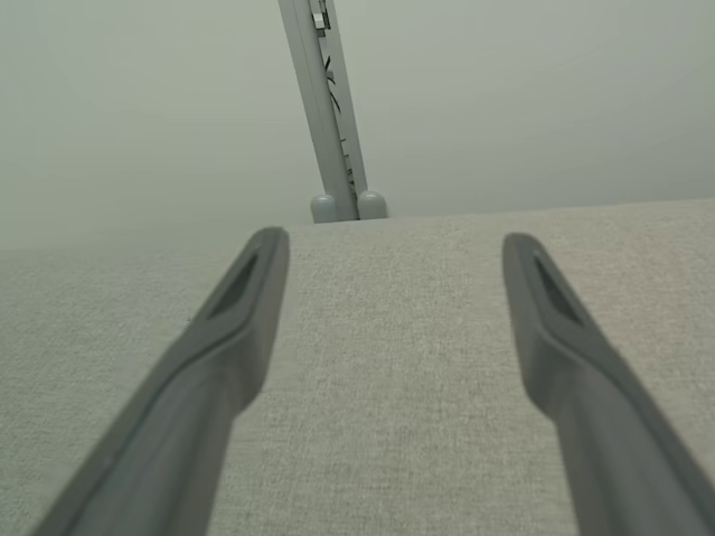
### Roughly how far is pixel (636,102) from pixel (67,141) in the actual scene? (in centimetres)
76.5 centimetres

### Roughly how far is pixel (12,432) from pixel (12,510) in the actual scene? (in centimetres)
5.4 centimetres

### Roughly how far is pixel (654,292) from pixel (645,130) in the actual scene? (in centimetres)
40.4 centimetres

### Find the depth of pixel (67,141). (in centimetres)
It's 79.3 centimetres away.

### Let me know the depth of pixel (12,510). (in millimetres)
Approximately 265 millimetres.

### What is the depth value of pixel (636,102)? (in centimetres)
Estimated at 60.2 centimetres.

